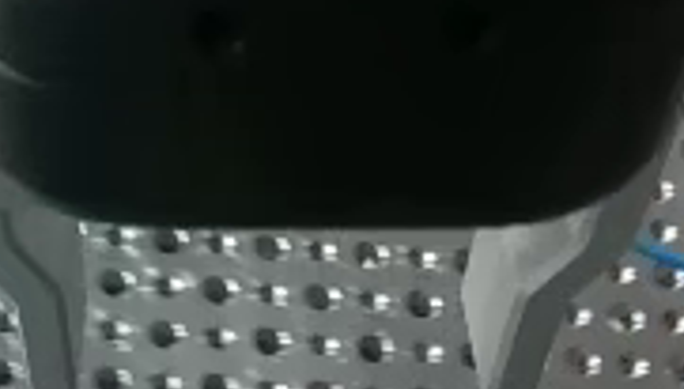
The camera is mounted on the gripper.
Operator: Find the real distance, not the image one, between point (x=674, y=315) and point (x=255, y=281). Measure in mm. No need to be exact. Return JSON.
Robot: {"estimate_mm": 118}
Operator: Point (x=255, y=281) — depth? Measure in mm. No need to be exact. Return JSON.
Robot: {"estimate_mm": 315}
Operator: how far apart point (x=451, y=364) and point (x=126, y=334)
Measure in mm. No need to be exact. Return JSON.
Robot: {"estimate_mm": 88}
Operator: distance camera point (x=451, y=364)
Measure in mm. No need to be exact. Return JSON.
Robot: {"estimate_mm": 314}
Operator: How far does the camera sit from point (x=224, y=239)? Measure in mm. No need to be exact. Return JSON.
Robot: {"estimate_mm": 319}
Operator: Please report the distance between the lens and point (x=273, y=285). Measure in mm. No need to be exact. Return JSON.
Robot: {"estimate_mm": 315}
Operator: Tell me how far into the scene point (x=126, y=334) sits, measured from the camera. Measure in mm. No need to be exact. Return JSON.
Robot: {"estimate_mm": 302}
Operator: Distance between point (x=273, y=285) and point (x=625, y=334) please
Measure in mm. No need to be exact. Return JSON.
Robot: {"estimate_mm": 98}
